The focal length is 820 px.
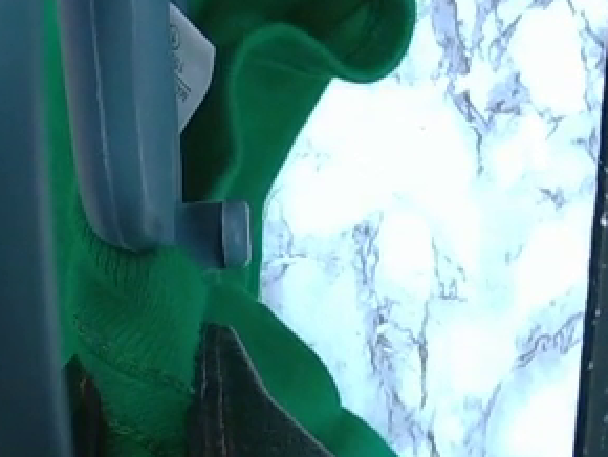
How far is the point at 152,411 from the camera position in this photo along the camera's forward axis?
9.9 cm

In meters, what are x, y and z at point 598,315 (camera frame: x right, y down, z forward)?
(0.138, 0.041, 0.407)

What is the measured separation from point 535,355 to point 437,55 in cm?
14.7

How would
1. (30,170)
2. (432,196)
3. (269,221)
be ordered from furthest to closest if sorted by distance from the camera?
(432,196) > (269,221) > (30,170)

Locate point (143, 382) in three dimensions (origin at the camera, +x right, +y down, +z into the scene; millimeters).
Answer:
(-20, 19, 102)

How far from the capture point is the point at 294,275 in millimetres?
366

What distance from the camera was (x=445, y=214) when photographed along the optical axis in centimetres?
39.1

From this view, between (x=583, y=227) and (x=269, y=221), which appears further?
(x=583, y=227)

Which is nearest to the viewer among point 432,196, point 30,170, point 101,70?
point 30,170

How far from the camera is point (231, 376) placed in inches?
4.43

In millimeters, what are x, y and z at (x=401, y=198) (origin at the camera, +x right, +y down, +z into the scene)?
(44, -14, 386)

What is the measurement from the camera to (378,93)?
39.0 centimetres

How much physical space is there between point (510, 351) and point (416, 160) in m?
0.098

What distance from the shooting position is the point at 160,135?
11.0 cm

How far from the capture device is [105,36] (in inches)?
3.90

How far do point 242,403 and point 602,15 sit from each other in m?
0.386

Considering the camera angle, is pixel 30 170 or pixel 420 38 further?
pixel 420 38

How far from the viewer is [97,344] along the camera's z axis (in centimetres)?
10.4

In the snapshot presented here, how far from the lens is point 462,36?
0.407 metres

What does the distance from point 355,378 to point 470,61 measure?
0.528 ft

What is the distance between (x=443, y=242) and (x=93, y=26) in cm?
30.6

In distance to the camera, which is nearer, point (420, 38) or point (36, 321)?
point (36, 321)

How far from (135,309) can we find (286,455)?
1.22 inches
